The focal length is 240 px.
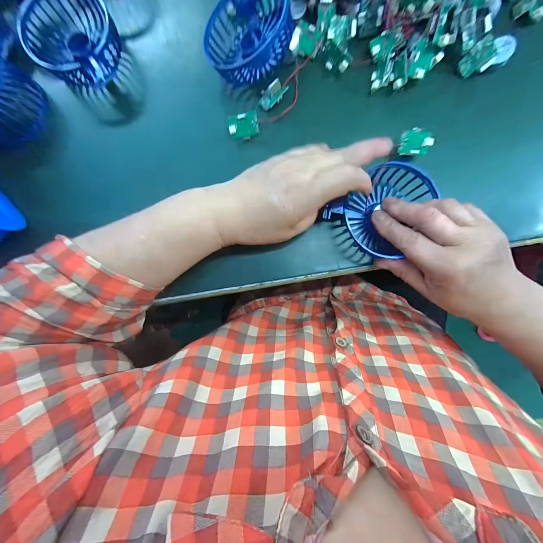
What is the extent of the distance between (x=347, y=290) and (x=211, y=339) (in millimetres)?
225

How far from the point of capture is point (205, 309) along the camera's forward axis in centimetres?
90.8

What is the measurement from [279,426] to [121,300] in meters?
0.16

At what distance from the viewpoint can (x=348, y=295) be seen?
36.8 centimetres

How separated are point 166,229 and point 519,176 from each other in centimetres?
79.6

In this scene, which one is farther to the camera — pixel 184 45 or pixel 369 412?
pixel 184 45

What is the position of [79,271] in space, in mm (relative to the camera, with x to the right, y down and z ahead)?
(-150, 0, 189)

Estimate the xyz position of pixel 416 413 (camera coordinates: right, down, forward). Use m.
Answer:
(0.114, 0.111, 0.189)

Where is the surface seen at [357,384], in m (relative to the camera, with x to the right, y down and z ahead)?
(0.074, 0.098, 0.210)

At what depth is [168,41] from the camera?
0.898ft

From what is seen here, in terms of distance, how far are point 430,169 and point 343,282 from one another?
608mm

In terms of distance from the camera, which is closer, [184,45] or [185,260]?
[185,260]

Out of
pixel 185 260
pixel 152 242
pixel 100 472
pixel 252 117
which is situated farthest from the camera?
pixel 252 117

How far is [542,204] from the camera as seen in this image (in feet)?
1.79

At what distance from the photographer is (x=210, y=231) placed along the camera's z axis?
0.21m

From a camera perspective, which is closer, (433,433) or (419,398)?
(433,433)

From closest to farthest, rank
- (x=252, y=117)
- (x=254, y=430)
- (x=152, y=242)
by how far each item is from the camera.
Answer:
(x=254, y=430) → (x=152, y=242) → (x=252, y=117)

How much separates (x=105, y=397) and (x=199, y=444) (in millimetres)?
81

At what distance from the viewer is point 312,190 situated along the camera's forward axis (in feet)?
0.62

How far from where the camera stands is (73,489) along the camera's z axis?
0.13 meters

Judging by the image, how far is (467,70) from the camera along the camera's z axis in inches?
9.92

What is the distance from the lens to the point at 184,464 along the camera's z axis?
0.16m

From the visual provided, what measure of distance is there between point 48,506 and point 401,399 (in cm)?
23.5
